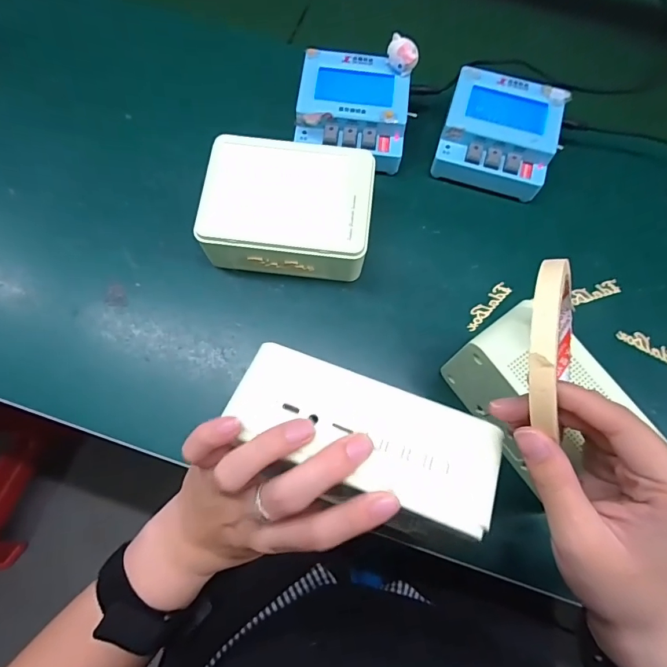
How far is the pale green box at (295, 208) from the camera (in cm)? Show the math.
Edges: (200, 198), (371, 218)
Physical span ≈ 15.1 cm
Span in pixels = √((371 − 200)² + (218 − 198)²) = 172 px
Focal length ≈ 440 px
Distance from the camera = focal length × physical span / span in pixels = 440 × 15.1 / 172 = 38.6 cm
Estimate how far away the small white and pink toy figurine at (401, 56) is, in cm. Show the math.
Edges: (400, 34), (400, 74)
Physical span ≈ 3.7 cm
Span in pixels = 74 − 34 = 40 px
Distance from the camera = focal length × physical span / span in pixels = 440 × 3.7 / 40 = 40.7 cm
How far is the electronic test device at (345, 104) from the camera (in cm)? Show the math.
Edges: (391, 67), (376, 171)
Physical span ≈ 10.0 cm
Span in pixels = √((391 − 376)² + (171 − 67)²) = 105 px
Distance from the camera = focal length × physical span / span in pixels = 440 × 10.0 / 105 = 41.9 cm
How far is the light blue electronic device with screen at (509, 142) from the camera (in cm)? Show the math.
Edges: (516, 77), (485, 190)
Physical span ≈ 11.1 cm
Span in pixels = √((516 − 485)² + (190 − 77)²) = 117 px
Distance from the camera = focal length × physical span / span in pixels = 440 × 11.1 / 117 = 41.7 cm
